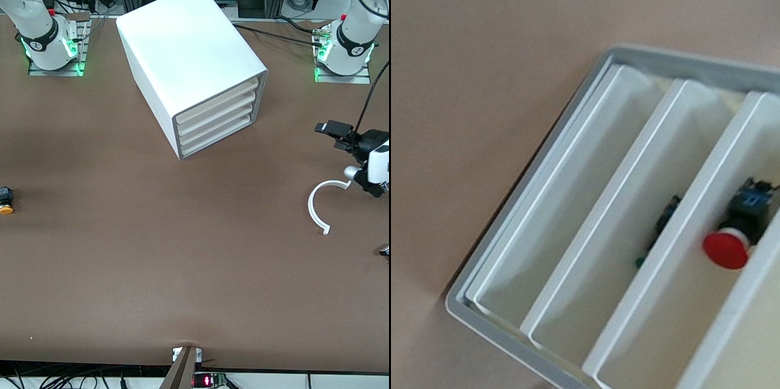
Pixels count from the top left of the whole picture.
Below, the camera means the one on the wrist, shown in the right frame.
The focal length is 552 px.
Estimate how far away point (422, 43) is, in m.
0.372
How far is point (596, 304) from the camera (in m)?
0.481
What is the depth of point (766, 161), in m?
0.448
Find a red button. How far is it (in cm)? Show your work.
Location: (726, 247)
Endpoints: (726, 229), (726, 269)
Apparent size = 269 - 229 = 40 px
Physical size ≈ 3.3 cm
Depth = focal length * physical size / apparent size = 552 * 3.3 / 40 = 45.5 cm
